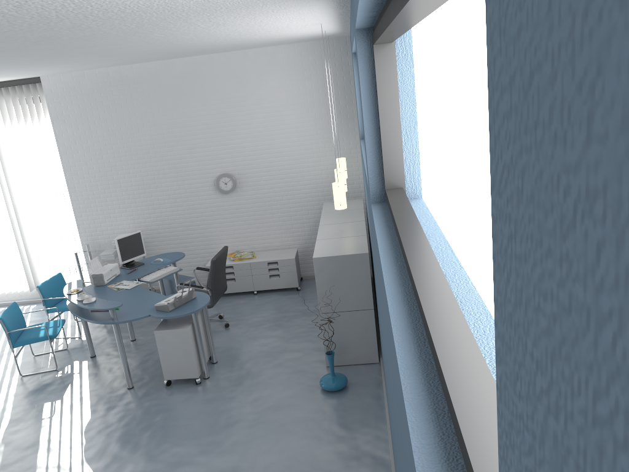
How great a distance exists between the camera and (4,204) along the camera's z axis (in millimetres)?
7989

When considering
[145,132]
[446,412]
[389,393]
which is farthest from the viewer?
[145,132]

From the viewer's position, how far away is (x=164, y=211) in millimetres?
7715

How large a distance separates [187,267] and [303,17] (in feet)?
15.3

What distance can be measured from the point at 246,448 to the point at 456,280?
9.95 feet

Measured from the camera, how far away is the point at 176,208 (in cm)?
770

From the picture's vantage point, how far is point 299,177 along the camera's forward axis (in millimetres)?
7462

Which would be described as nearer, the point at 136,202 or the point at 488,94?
the point at 488,94

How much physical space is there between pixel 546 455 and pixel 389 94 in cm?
289

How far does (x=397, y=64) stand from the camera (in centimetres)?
297

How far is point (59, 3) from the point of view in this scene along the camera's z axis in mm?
2481

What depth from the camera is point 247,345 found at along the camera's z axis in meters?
6.06

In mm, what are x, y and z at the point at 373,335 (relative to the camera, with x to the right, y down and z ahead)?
(567, 959, 5266)

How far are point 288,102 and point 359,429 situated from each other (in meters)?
4.40

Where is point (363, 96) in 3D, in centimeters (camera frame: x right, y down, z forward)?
(28, -77, 303)

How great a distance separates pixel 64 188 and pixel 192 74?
2.53 m

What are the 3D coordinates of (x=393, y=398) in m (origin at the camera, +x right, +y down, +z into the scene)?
(0.33, 0.68, 2.29)

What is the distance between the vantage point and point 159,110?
24.0 feet

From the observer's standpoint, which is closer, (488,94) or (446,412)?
(488,94)

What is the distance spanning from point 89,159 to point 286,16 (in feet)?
15.1

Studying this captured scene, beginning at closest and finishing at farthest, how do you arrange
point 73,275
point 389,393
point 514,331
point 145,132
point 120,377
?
1. point 514,331
2. point 389,393
3. point 120,377
4. point 145,132
5. point 73,275

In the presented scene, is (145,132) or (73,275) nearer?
(145,132)

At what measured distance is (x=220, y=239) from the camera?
779 cm
